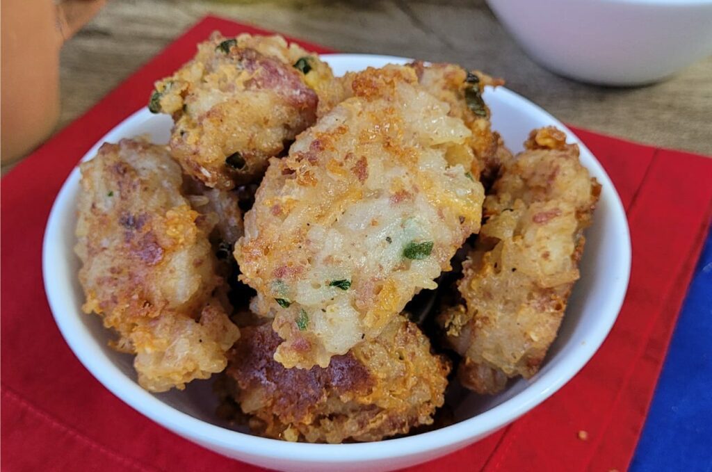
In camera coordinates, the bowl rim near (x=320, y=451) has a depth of 8.6 inches.
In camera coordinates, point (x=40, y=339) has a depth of 11.8 inches.
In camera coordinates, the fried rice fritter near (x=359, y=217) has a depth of 8.8 inches.
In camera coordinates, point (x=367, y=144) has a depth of 9.2 inches.
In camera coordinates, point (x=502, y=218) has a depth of 9.9 inches.
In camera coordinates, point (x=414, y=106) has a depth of 9.7 inches.
